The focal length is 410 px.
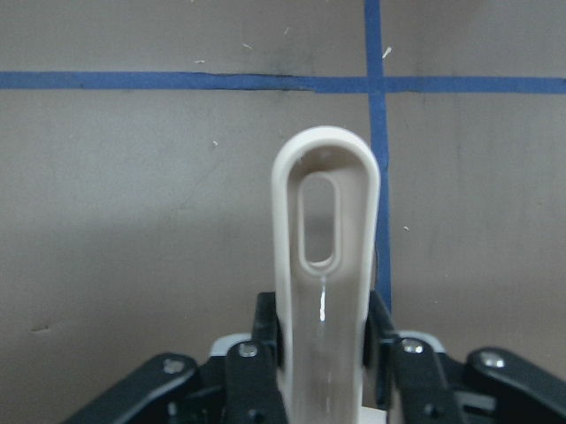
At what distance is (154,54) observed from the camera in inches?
9.33

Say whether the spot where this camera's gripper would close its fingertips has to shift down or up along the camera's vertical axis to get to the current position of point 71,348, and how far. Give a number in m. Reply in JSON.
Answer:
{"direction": "down", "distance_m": 0.038}

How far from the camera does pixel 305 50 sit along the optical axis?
9.62 inches

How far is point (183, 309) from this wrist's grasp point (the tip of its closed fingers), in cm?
10.6

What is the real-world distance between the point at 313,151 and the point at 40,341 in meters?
0.201

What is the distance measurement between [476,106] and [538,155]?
0.049 meters

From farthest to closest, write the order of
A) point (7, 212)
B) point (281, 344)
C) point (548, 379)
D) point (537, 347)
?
point (537, 347) > point (7, 212) > point (281, 344) > point (548, 379)

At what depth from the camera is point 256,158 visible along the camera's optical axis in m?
0.240

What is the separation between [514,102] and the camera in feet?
0.836

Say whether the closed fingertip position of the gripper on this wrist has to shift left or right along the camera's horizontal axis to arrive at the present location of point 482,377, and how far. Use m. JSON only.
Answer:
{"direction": "right", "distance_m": 0.035}

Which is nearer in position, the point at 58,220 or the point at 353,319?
the point at 353,319

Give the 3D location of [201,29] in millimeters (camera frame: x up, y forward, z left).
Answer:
(105, 239, 51)

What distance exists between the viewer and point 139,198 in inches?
9.23

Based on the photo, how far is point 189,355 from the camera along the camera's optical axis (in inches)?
9.24

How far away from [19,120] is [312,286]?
0.635ft

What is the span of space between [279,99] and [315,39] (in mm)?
42

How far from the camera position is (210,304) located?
0.236 metres

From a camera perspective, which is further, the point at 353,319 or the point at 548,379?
the point at 353,319

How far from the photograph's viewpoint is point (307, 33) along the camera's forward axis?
0.803ft

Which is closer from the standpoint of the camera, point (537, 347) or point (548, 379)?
point (548, 379)

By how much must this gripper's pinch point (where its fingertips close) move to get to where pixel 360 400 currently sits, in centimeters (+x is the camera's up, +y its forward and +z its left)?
(-3.5, 0.1, -1.6)

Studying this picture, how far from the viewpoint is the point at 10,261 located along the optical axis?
0.228m

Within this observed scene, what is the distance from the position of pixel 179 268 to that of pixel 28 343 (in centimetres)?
9.2

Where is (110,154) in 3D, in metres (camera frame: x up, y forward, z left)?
(0.032, 0.234, 0.101)

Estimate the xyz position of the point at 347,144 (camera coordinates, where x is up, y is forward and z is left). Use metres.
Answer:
(0.019, 0.120, -0.017)

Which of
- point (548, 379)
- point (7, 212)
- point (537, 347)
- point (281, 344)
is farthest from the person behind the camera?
point (537, 347)
